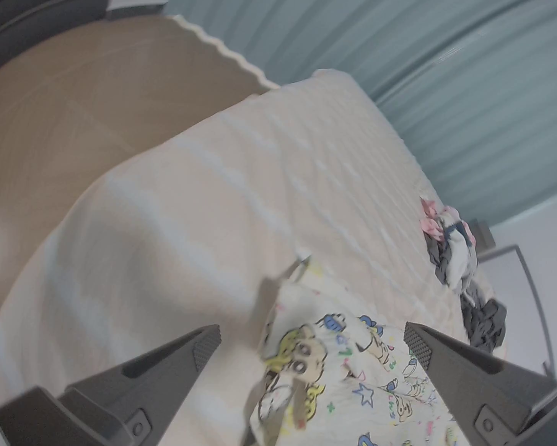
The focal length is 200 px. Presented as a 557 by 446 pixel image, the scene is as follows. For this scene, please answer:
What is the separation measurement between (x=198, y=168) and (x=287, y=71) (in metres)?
1.358

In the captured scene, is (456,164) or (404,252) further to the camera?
(456,164)

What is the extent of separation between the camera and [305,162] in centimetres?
27.8

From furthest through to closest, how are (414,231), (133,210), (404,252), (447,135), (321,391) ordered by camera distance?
1. (447,135)
2. (414,231)
3. (404,252)
4. (133,210)
5. (321,391)

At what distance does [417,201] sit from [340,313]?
2.110 ft

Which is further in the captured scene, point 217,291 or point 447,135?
point 447,135

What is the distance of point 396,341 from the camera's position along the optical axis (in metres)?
0.191

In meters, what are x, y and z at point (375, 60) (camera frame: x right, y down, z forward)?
(0.525, -0.969, 0.878)

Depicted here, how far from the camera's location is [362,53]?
884 millimetres

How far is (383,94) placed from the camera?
99.5cm

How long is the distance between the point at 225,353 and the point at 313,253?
0.131m

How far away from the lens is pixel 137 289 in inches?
4.38

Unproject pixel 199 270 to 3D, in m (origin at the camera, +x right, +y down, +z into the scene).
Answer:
(-0.058, 0.034, 0.140)

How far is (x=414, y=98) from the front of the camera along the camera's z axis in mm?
935

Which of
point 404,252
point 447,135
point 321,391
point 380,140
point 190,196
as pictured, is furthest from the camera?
point 447,135

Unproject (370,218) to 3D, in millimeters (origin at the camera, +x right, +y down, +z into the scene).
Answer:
(158, -9, 319)

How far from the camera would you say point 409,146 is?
117.4 centimetres

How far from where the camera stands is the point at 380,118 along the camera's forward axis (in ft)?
2.790

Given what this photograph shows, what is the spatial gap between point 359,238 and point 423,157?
4.583 ft

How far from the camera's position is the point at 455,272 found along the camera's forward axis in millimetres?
421

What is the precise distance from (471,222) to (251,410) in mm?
2298

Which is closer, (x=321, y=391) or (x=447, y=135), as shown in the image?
(x=321, y=391)

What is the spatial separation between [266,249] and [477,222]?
227.5cm
